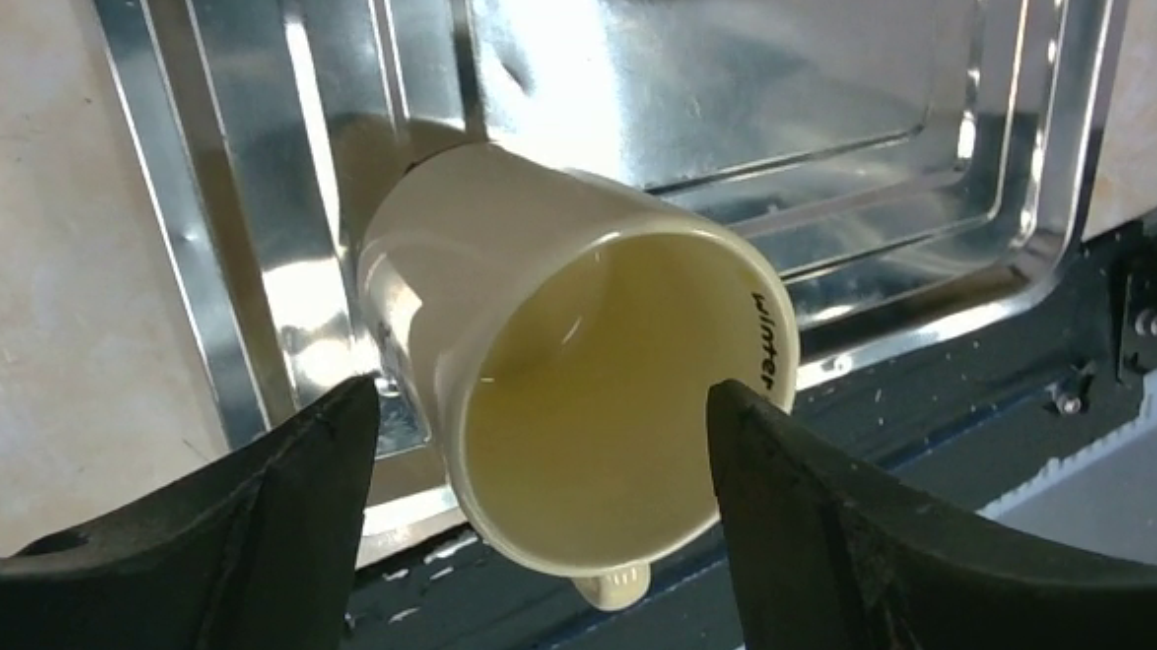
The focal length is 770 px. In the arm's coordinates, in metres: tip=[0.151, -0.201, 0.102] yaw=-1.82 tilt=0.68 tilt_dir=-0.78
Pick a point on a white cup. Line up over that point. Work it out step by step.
White cup: pixel (556, 314)
Spot straight below the gripper: (431, 282)
Gap right in the image ≈ 0.035 m
Gap up in the image ≈ -0.011 m
Image right, in the arm's axes = (cos(yaw), sin(yaw)) = (cos(-1.82), sin(-1.82)) = (-0.247, -0.969)
Image up, in the arm's axes = (-sin(yaw), cos(yaw)) = (0.969, -0.247)
Move = gap right * image right + gap up * image up = 0.035 * (-0.247, -0.969) + (-0.011) * (0.969, -0.247) = (-0.019, -0.031) m
Target = tip + move = (0.151, -0.201) + (-0.019, -0.031) = (0.132, -0.232) m
Distance to move = sqrt((-0.019)^2 + (-0.031)^2) = 0.036 m
Lined up before moving (within 0.02 m)? 0.036 >= 0.02, so no
